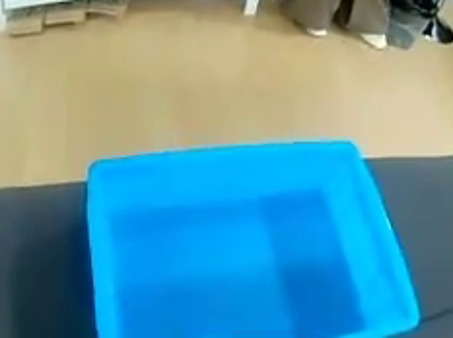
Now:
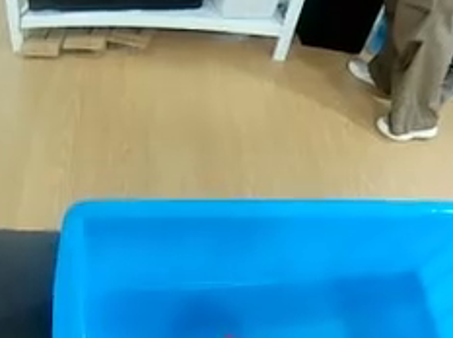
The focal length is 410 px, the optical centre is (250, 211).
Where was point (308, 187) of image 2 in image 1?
[281, 130]
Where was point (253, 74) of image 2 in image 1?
[227, 29]
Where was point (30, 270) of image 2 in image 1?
[64, 208]
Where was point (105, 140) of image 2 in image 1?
[95, 104]
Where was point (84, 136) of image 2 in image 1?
[75, 103]
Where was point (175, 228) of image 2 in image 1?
[151, 170]
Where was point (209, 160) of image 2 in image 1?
[189, 113]
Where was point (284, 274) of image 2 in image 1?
[222, 194]
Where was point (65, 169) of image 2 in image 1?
[61, 135]
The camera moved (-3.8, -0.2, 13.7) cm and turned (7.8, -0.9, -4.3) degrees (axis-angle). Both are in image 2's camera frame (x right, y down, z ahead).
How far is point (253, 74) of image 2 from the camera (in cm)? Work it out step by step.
In image 1: (227, 29)
Lens distortion: too large to triangulate
Estimated depth ≈ 153.9 cm
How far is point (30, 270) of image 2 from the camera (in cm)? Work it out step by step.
In image 1: (64, 208)
Lens distortion: too large to triangulate
Estimated depth ≈ 21.0 cm
